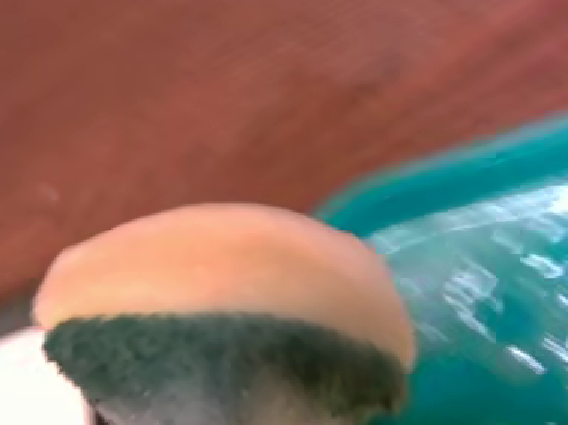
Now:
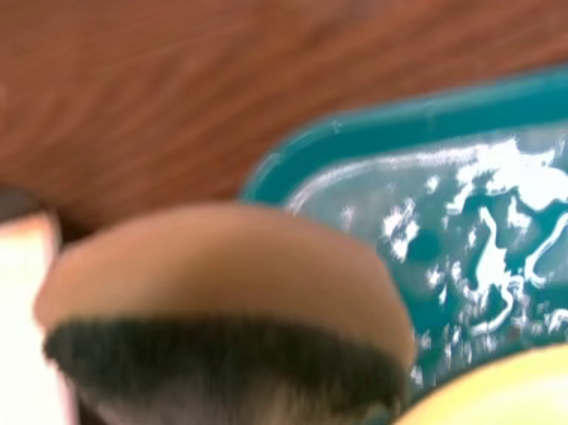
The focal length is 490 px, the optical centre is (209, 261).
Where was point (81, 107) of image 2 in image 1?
[121, 197]
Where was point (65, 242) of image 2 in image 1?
hidden
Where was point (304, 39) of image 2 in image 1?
[336, 102]
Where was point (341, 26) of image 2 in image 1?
[374, 82]
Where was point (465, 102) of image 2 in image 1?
[526, 143]
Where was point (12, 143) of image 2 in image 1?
[60, 239]
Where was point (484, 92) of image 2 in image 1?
[549, 128]
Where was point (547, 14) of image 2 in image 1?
out of view
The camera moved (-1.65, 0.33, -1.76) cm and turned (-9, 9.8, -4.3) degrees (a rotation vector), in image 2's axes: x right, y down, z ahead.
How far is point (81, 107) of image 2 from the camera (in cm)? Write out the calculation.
Match in image 1: (121, 197)
Lens distortion: small
Without the rotation = (121, 197) rotated by (9, -9.8, 4.3) degrees = (34, 101)
Shift in x = 34 − 81 = -47 px
Pixels from centre = 34 − 209 = -175 px
Depth = (focal length × move right − pixels from centre × move ahead) / shift = (490 × (-1.65) − (-175) × (-1.76)) / (-47) = (-808.5 − 308) / (-47) = -1116.5 / (-47) = 23.8 cm
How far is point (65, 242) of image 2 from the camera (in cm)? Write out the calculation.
Match in image 1: hidden, so can't triangulate
Depth ≈ 21.6 cm
